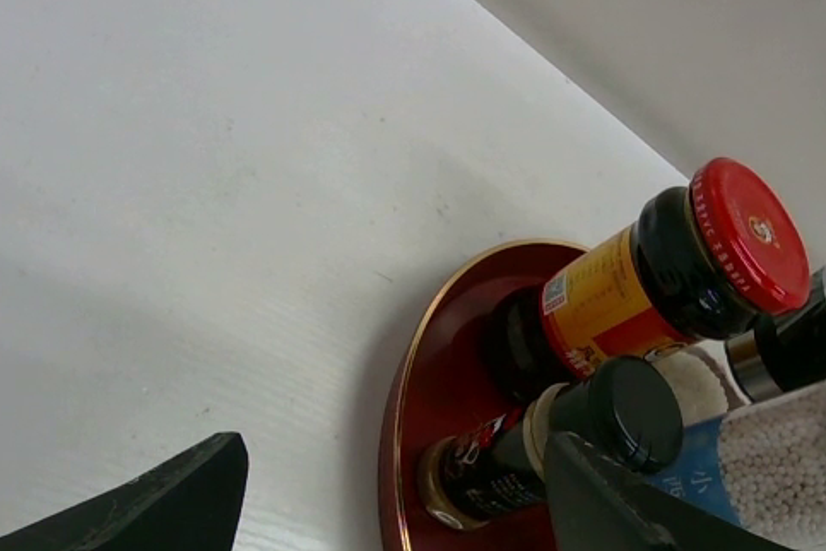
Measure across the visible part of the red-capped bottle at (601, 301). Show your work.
Physical size ≈ 14.4 cm
Edges: (484, 354), (790, 218)
Size in the image = √((790 - 484)² + (354 - 218)²) = 335 px
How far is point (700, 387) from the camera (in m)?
0.338
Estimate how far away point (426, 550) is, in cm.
27.5
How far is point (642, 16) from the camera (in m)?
0.503
